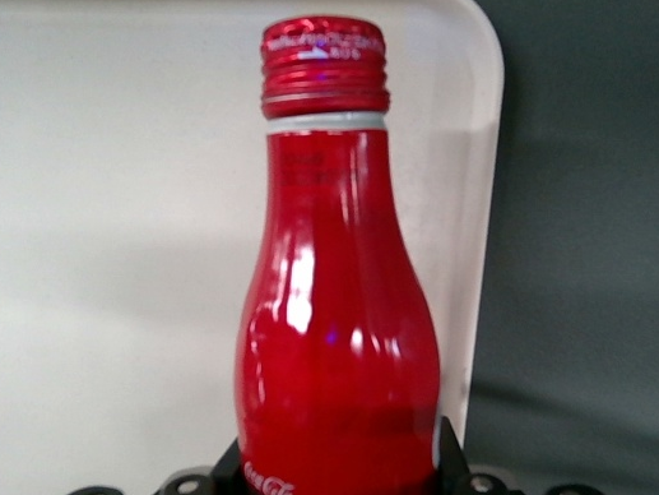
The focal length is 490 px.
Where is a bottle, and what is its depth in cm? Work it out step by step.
Pixel: (338, 359)
Edge pixels: (247, 295), (423, 295)
Span in the image = 423 - 247 = 176 px
True span ~ 4.1 cm
Distance from the camera = focal length * true span / span in the image = 490 * 4.1 / 176 = 11.4 cm
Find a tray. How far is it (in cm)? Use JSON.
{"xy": [115, 155], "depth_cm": 21.0}
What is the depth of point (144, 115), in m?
0.206
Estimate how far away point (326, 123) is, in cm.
10.6
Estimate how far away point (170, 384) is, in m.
0.215
